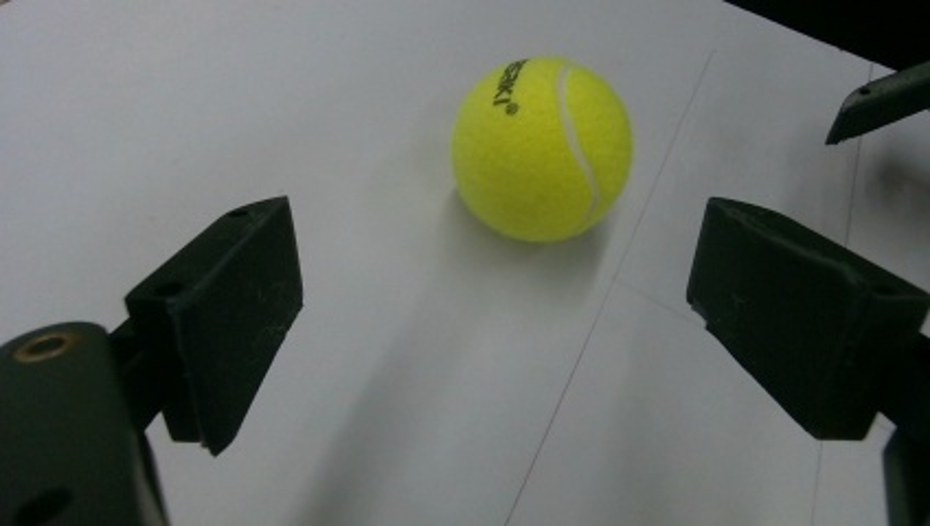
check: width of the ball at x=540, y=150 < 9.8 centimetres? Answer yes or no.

yes

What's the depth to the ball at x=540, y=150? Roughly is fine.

I'd say 15 centimetres.

